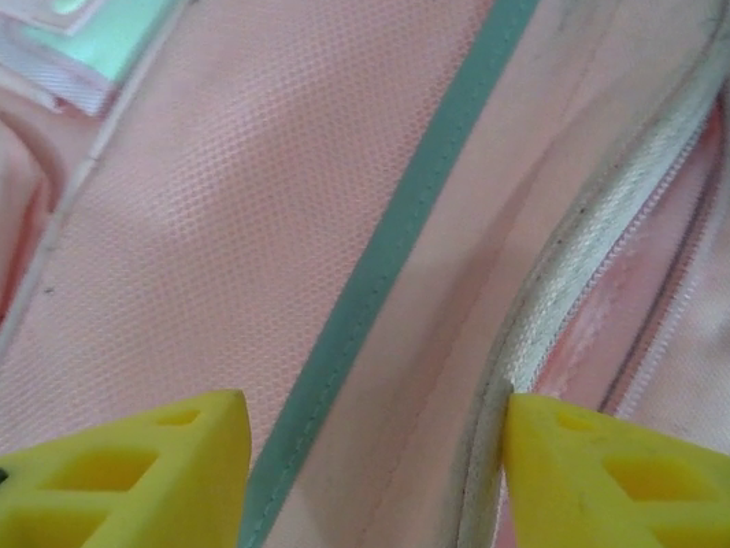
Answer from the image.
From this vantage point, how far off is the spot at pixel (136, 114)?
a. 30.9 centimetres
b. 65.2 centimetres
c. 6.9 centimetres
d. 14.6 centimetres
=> d
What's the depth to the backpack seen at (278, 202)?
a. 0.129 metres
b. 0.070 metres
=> a
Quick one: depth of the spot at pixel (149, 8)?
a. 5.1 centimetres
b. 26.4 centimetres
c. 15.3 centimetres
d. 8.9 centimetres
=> c
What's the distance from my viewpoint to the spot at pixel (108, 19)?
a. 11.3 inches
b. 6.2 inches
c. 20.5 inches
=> b
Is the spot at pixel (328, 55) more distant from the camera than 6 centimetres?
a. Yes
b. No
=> a
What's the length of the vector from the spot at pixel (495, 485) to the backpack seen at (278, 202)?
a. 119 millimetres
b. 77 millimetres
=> b
